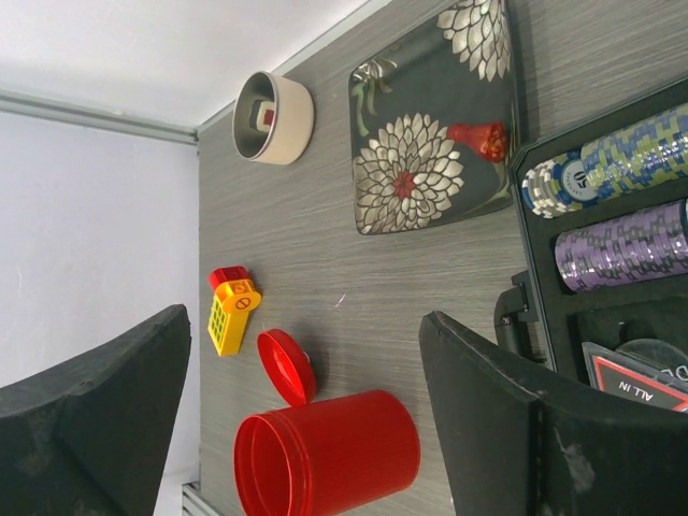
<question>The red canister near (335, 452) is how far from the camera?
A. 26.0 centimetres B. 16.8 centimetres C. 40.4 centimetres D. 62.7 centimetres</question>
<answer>C</answer>
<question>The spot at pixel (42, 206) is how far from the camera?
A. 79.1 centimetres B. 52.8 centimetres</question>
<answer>A</answer>
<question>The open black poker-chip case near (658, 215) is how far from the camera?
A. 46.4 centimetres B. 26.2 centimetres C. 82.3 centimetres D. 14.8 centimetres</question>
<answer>B</answer>
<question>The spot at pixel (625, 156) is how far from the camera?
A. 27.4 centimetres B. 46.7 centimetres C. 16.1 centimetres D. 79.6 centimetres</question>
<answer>A</answer>
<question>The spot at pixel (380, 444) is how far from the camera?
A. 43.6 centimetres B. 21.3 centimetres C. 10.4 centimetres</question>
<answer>A</answer>
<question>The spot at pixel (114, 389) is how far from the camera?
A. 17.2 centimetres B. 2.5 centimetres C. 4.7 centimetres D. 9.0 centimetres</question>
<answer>D</answer>
